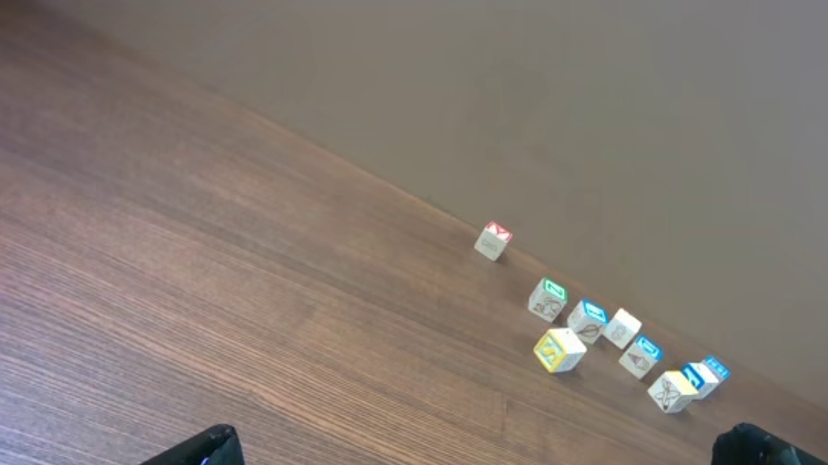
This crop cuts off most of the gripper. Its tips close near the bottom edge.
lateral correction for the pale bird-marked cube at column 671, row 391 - Right.
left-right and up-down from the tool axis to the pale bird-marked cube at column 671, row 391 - Right 18 centimeters, down 25 centimeters.
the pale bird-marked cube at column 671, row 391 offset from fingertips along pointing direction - 32 centimeters.
